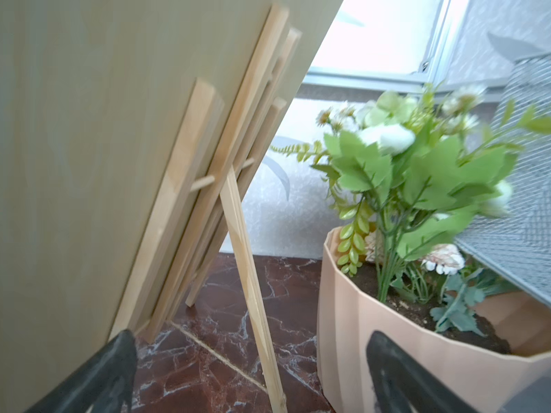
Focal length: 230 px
Looking through the camera, the point at 187,263 is about 22.6 cm away.
Measured point to point, the point at 92,235 and the point at 346,327 are 22.4 cm apart.
A straight line from the point at 441,70 to the point at 187,263 would be 54.9 cm long.
The straight-line distance between the point at 41,311 and the point at 345,51 is 56.5 cm.
The camera sees the point at 441,70 at a depth of 47.3 cm.
Between the point at 345,51 and the point at 41,311, the greater distance from the camera belongs to the point at 345,51.
The distance from the camera to the point at 258,243 is 60.4 cm.
